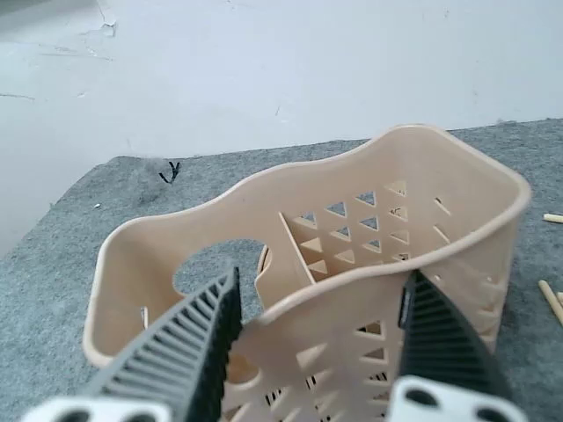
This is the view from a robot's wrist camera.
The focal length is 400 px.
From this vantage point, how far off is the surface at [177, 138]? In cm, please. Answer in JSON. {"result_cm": 68.7}
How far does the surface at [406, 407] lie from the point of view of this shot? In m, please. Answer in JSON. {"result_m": 0.072}
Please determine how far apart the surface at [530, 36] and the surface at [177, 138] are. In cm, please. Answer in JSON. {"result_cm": 52.9}
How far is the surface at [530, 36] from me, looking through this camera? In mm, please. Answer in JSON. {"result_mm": 483}
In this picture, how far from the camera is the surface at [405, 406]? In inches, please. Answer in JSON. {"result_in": 2.8}
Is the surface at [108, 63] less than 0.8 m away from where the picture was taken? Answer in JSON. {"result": true}
